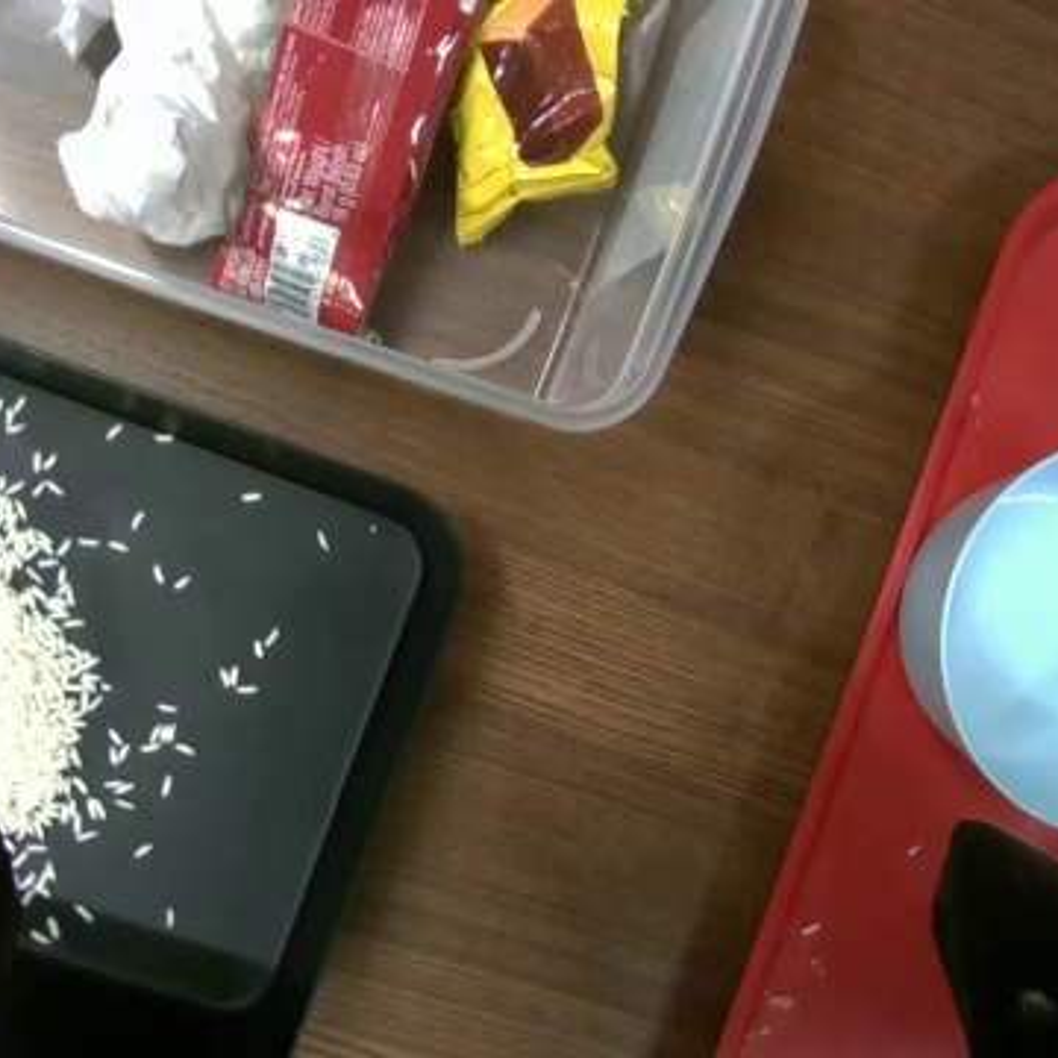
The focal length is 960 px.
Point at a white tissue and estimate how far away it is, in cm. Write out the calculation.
Pixel: (151, 160)
Opposite edges: (97, 94), (247, 127)
Size in pixels = √((247 - 97)² + (127 - 94)²) = 154 px
Real size ≈ 3.9 cm
Depth = focal length · real size / size in pixels = 960 · 3.9 / 154 = 24.3 cm
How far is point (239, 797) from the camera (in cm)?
29.6
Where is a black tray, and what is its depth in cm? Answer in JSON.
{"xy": [198, 988], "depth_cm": 29.7}
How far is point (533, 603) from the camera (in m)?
0.31
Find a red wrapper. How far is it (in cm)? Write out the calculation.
Pixel: (368, 63)
Opposite edges: (259, 116), (420, 170)
Size in pixels = √((420 - 259)² + (170 - 116)²) = 170 px
Real size ≈ 4.6 cm
Depth = focal length · real size / size in pixels = 960 · 4.6 / 170 = 26.0 cm
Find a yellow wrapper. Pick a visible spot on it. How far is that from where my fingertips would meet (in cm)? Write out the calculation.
Where the fingertips would meet: pixel (475, 869), depth ≈ 9.5 cm
Yellow wrapper: pixel (545, 69), depth ≈ 25.9 cm
Forward = object depth - fingertip depth = 25.9 - 9.5 = 16.4 cm
Right of the fingertips ≈ 1.7 cm
Down from the fingertips ≈ -16.0 cm
Straight-line distance = √(forward² + right² + down²) = √(16.4² + 1.7² + (-16.0)²) = 23.0 cm
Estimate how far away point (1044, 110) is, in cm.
32.3
